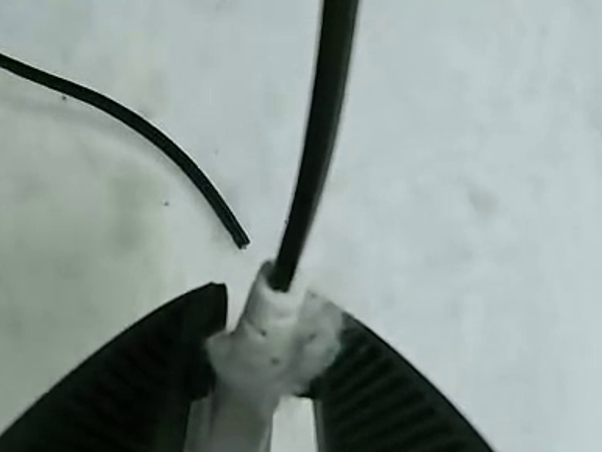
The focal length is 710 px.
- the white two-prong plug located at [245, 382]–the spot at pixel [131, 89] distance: 14 cm
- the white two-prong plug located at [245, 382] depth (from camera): 12 cm
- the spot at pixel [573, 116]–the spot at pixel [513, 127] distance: 2 cm
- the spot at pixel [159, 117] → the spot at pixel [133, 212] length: 3 cm
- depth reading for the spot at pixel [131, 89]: 23 cm
